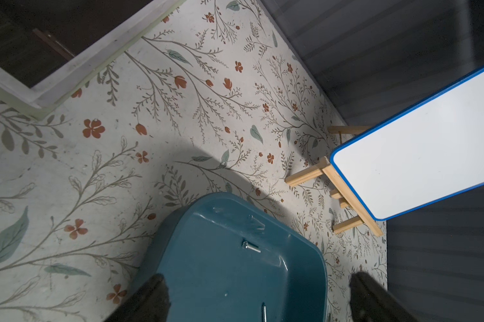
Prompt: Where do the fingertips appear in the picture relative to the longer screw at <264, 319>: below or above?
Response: above

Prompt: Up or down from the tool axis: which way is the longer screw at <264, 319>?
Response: down

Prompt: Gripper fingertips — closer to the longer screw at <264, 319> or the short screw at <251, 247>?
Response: the short screw

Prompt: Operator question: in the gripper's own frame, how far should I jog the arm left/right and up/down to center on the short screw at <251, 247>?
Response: left: 0.7 cm, then down: 14.0 cm

